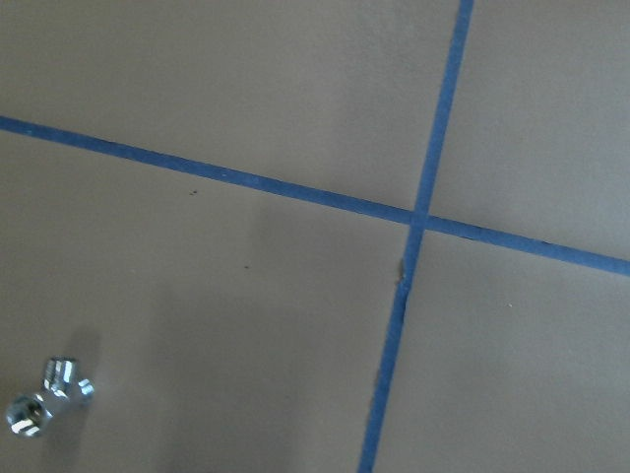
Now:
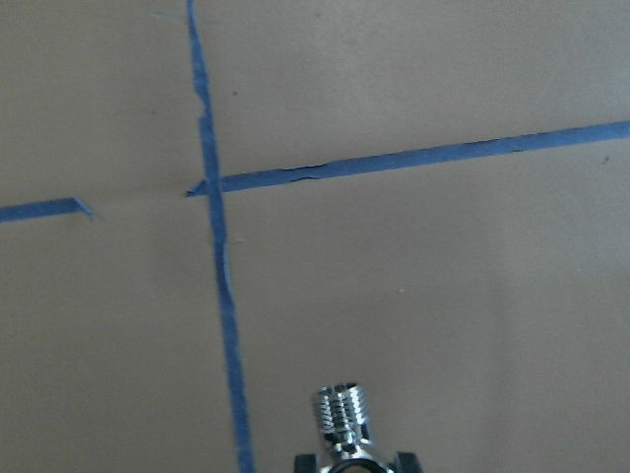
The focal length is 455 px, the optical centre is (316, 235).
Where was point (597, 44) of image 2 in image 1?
[235, 99]
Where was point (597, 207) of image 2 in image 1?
[174, 228]
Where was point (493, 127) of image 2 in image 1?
[124, 134]
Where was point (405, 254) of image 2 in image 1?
[12, 208]
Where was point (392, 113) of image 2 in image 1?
[53, 93]
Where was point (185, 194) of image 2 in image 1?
out of view
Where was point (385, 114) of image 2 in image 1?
[48, 92]
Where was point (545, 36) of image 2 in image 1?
[198, 77]
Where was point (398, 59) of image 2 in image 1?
[77, 52]
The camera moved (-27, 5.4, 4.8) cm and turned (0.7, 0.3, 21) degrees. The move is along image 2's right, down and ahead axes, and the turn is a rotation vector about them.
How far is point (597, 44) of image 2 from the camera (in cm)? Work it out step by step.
Same point in image 1: (235, 99)
Lens distortion: small
With the camera's turn undone = (235, 99) rotated by (-0.7, -0.3, -21) degrees = (191, 143)
Shift in x = 191 - 597 = -406 px
Pixels from centre = 191 - 316 = -125 px
Depth = (focal length * move right - pixels from centre * move ahead) / shift = (455 * (-27) - (-125) * 4.8) / (-406) = (-12285 - (-600)) / (-406) = -11685 / (-406) = 28.8 cm
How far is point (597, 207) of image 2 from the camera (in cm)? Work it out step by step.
Same point in image 1: (174, 228)
Lens distortion: small
With the camera's turn undone = (174, 228) rotated by (-0.7, -0.3, -21) degrees = (179, 285)
Shift in x = 179 - 597 = -418 px
Pixels from centre = 179 - 316 = -137 px
Depth = (focal length * move right - pixels from centre * move ahead) / shift = (455 * (-27) - (-137) * 4.8) / (-418) = (-12285 - (-657.6)) / (-418) = -11627.4 / (-418) = 27.8 cm
